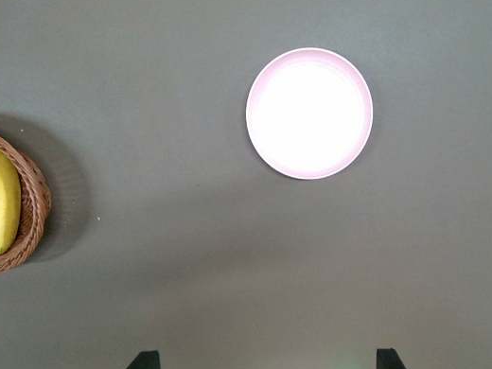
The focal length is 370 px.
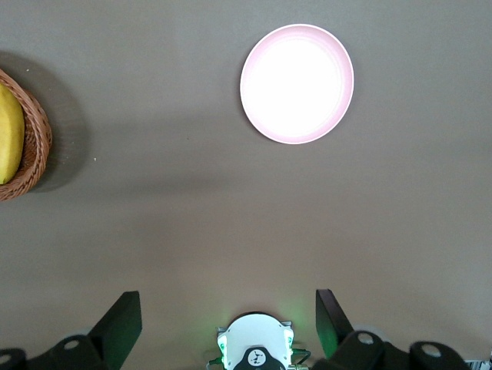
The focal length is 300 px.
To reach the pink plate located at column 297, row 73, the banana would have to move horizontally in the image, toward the right.
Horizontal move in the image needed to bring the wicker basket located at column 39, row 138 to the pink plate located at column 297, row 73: right.
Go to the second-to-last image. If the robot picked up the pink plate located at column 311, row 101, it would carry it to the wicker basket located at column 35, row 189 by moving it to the left in the frame.
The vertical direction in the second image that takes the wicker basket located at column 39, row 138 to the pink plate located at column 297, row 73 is up.
